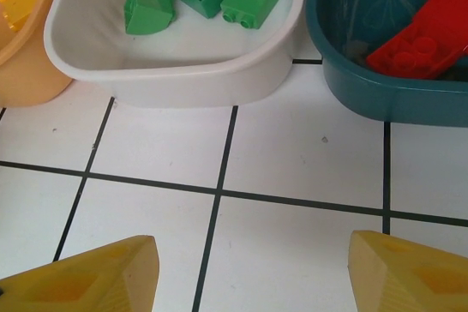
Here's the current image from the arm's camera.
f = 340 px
- Camera's-eye view: which sideways move, right or left, would carry the gripper clear of the red lego at (447, 29)?
(A) right (B) left
- (B)
- Which half of the frame is the better place to drop a tool that must not touch the red lego at (447, 29), right or left?
(A) left (B) right
- (A)
- To back away from the orange tub at (13, 74), should the gripper move toward the right or left side of the image?
(A) right (B) left
- (A)
